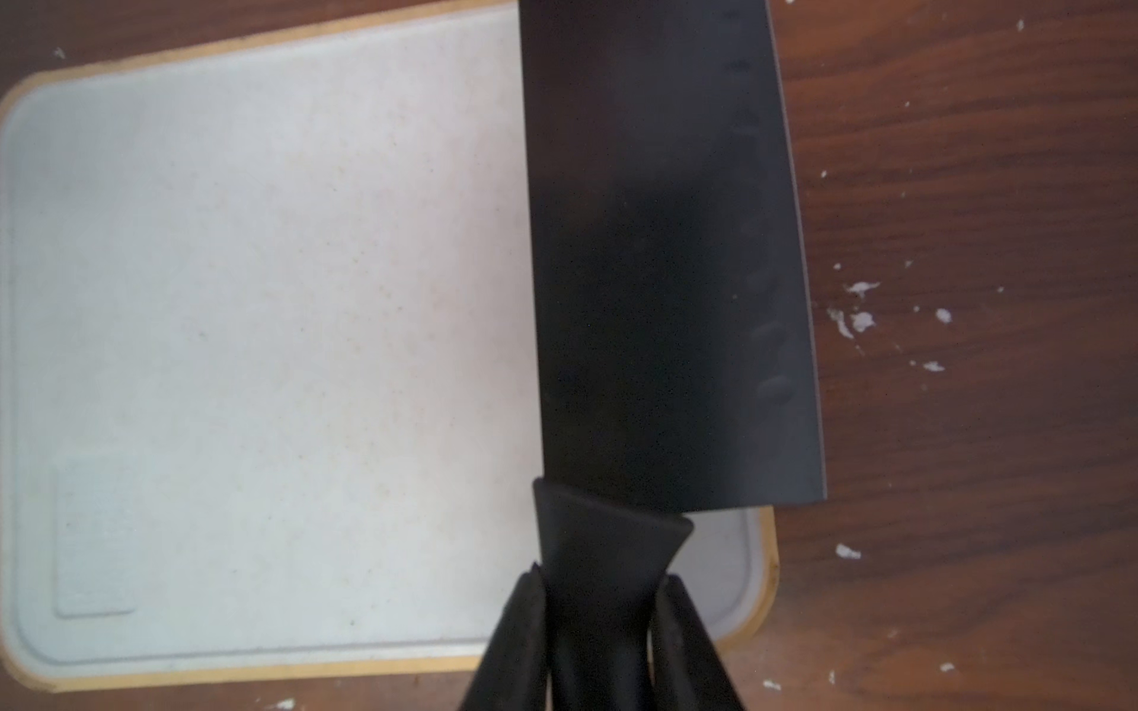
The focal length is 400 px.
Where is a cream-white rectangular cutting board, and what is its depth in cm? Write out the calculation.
Pixel: (278, 308)
Opposite edges: (244, 40), (277, 675)
Size in the image = √((277 - 244)² + (675 - 40)²) = 636 px
Physical size ≈ 21.4 cm
Distance from the camera = focal length × physical size / size in the image = 400 × 21.4 / 636 = 13.5 cm
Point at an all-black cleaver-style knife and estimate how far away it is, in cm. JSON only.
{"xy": [665, 246], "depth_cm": 10.3}
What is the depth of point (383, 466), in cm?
13.4
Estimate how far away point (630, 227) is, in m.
0.104
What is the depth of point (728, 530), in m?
0.125
